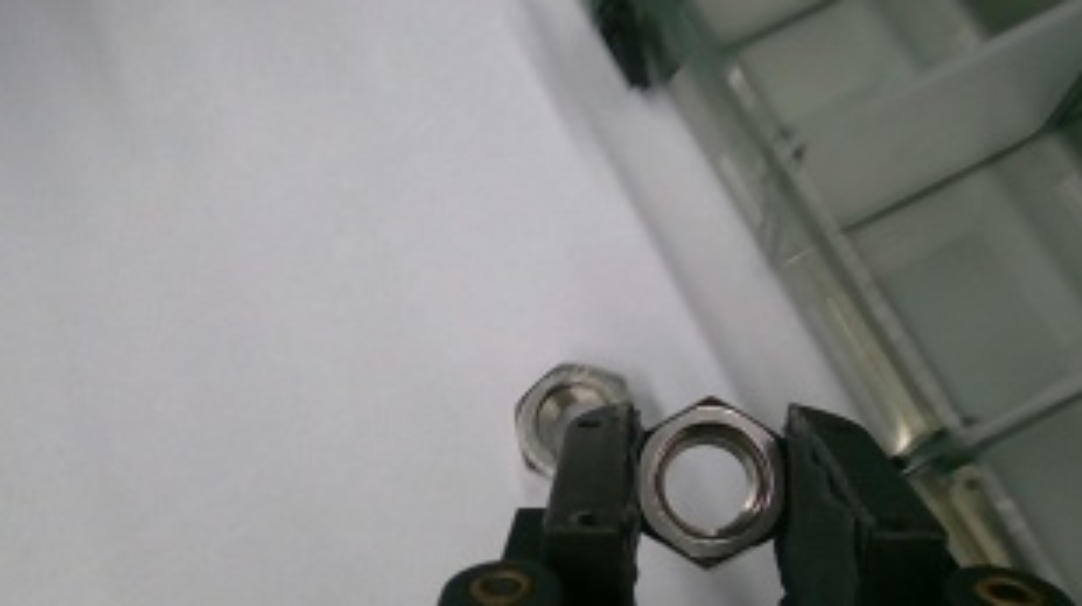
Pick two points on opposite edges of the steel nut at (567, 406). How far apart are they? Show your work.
True size: about 2.0 cm
Endpoints: (522, 449), (603, 372)
Size in the image = sqrt((603 - 522)^2 + (449 - 372)^2) = 112 px
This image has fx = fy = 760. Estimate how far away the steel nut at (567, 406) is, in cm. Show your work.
Distance from the camera = focal length * true size / size in the image = 760 * 2.0 / 112 = 13.6 cm
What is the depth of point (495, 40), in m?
0.169
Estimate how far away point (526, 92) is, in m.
0.164
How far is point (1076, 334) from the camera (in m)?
0.139
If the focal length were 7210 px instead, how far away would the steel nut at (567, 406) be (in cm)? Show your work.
Distance from the camera = focal length * true size / size in the image = 7210 * 2.0 / 112 = 128.8 cm
